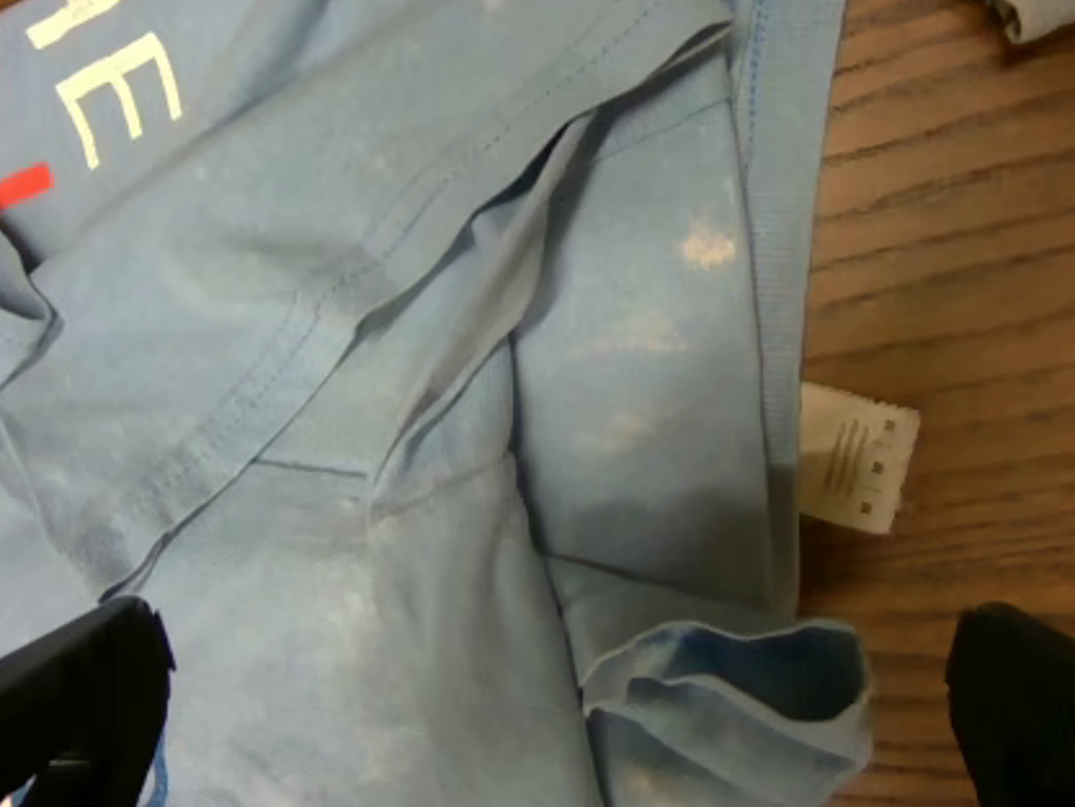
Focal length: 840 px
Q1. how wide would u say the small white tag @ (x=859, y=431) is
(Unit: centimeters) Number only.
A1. 2.1

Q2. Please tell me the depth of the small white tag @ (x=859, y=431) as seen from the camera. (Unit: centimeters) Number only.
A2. 17.0

